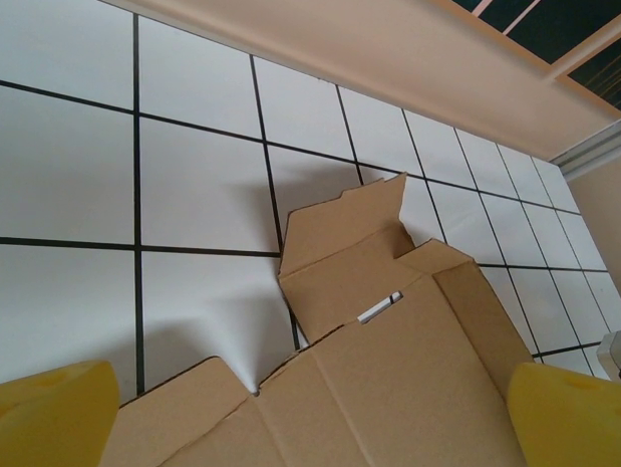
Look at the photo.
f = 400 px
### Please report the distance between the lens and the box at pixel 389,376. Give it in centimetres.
29.4 centimetres

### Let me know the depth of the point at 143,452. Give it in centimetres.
19.0 centimetres

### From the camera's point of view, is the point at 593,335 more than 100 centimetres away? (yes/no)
No

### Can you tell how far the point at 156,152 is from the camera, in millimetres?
268 millimetres

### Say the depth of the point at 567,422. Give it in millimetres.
75 millimetres

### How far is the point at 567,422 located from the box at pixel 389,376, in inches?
9.0 inches

